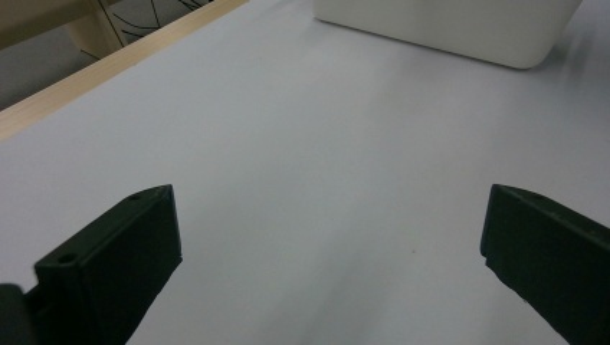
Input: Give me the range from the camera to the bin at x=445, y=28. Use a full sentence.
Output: Measured from the camera, the bin at x=445, y=28 is 0.313 m away.
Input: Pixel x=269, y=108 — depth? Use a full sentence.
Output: The depth at pixel x=269, y=108 is 0.297 m.
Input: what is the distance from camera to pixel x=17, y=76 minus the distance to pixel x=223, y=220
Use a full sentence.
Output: The offset in depth of pixel x=17, y=76 relative to pixel x=223, y=220 is 1.436 m.
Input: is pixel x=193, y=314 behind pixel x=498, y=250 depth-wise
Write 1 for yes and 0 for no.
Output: 1
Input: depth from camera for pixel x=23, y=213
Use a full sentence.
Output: Relative to the camera, pixel x=23, y=213 sits at a depth of 0.230 m.
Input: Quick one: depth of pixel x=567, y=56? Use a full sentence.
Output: The z-distance from the camera to pixel x=567, y=56 is 0.326 m.
